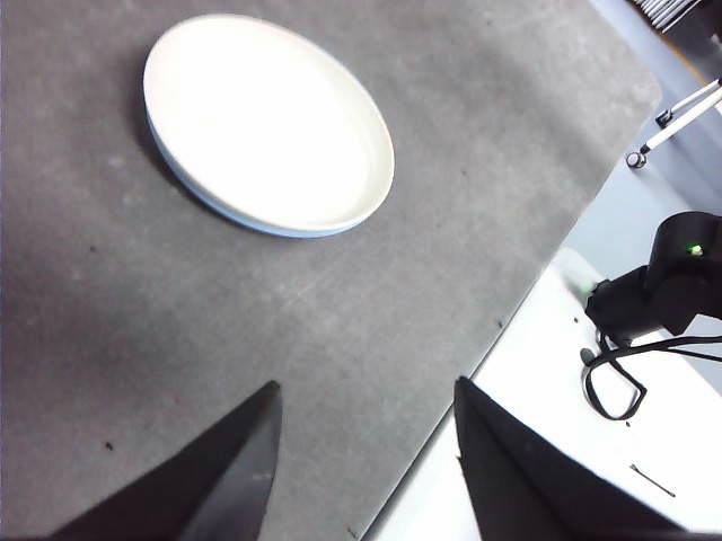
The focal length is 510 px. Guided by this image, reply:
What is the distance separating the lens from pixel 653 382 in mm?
526

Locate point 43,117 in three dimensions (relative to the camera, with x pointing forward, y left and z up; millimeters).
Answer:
(349, 221, 104)

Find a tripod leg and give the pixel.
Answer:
(677, 118)

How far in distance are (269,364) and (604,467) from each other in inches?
12.20

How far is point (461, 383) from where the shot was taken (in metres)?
0.117

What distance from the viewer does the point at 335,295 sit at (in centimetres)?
40.0

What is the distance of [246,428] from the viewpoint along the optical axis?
9.6cm

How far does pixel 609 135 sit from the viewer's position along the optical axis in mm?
693

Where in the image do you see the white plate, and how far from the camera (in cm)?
[269, 123], 43.1 cm

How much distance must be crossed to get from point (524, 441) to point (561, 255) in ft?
1.610

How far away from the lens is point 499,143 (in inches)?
22.67

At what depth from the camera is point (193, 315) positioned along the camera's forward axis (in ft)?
1.122

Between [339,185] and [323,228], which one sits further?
[339,185]

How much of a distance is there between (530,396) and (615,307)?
0.452ft

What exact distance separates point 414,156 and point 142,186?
0.255m

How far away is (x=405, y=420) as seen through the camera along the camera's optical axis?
0.383 meters

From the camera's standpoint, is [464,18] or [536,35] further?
[536,35]

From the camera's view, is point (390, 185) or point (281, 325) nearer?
point (281, 325)

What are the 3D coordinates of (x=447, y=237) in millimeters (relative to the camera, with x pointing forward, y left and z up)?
(480, -73, 32)
